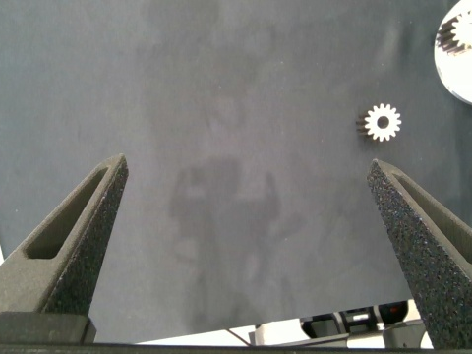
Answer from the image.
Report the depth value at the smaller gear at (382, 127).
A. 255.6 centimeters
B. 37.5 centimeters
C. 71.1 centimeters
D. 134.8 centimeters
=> B
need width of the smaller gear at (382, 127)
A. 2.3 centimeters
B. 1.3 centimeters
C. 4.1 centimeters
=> C
